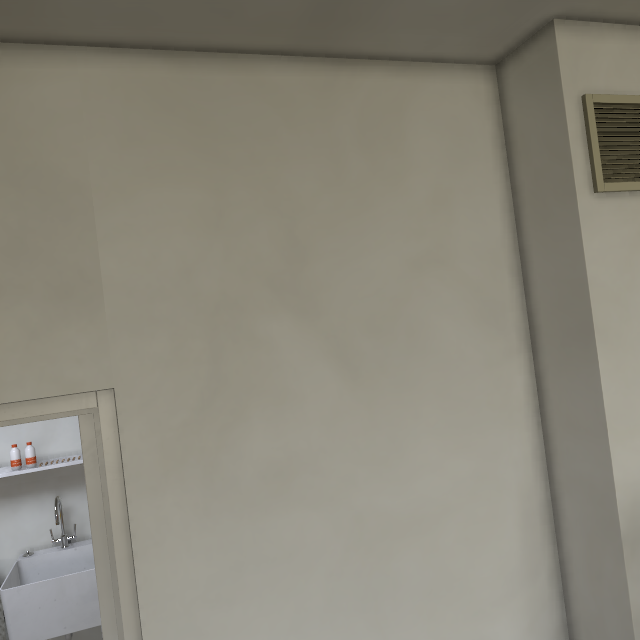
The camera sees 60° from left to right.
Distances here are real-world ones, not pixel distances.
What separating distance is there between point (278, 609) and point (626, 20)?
1369 mm

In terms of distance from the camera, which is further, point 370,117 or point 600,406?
point 370,117

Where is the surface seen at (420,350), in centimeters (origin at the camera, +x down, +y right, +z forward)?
(6.5, 21.3, 117.3)

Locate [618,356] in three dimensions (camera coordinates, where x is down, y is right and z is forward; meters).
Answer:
(0.072, 0.593, 1.098)

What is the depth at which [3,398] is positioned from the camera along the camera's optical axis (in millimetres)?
923

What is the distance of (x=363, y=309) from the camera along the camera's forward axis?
3.731ft

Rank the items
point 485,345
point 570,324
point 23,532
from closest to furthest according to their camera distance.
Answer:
point 570,324 → point 485,345 → point 23,532

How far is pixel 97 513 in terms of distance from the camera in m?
1.071

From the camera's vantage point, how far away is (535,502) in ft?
4.074

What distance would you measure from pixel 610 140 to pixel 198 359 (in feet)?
3.026

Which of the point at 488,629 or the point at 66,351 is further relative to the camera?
the point at 488,629

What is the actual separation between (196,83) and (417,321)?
2.119 ft

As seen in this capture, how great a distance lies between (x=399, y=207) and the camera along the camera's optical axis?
46.33 inches

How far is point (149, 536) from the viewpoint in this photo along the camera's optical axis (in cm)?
98.2

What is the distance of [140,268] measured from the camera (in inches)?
39.52

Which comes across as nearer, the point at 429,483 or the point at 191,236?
the point at 191,236

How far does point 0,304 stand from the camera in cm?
93.0

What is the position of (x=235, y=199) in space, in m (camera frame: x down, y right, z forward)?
(-0.232, -0.163, 1.066)

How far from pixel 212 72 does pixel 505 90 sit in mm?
655

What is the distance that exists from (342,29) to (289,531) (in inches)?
37.81

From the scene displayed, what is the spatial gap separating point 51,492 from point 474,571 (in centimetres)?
337.4

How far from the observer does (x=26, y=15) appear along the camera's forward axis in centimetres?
88.8

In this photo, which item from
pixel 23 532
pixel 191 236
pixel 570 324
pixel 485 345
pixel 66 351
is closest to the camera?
pixel 66 351
